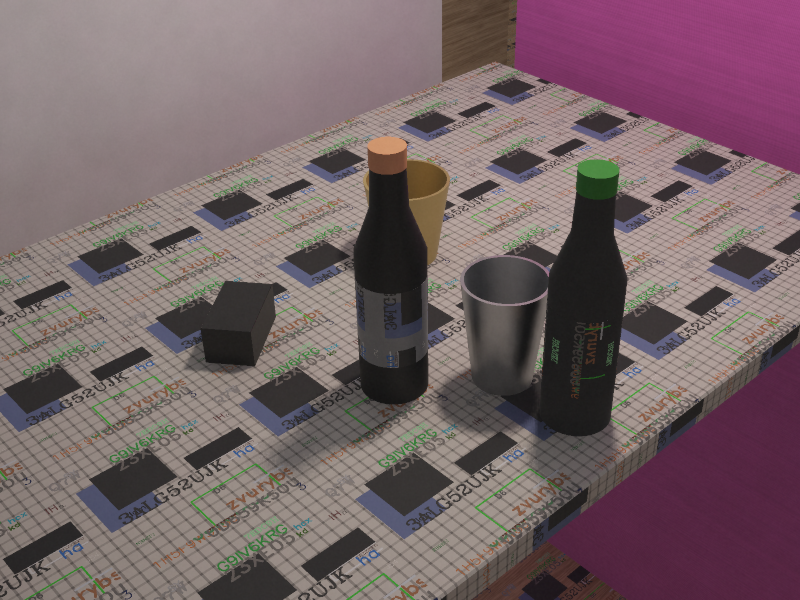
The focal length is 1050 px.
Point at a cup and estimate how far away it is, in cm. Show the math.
Location: (504, 326)
Edges: (504, 255), (504, 395)
Apparent span = 395 - 255 = 140 px
Real span ≈ 12.1 cm
Depth = focal length * real span / apparent span = 1050 * 12.1 / 140 = 90.8 cm
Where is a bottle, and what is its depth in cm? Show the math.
Location: (585, 310)
Edges: (548, 293), (624, 301)
Apparent span = sqrt((624 - 548)^2 + (301 - 293)^2) = 76 px
Real span ≈ 5.8 cm
Depth = focal length * real span / apparent span = 1050 * 5.8 / 76 = 80.1 cm
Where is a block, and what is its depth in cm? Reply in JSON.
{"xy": [238, 323], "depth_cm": 94.2}
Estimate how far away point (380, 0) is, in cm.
149.6
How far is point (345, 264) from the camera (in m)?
1.09
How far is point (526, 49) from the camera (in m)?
1.55
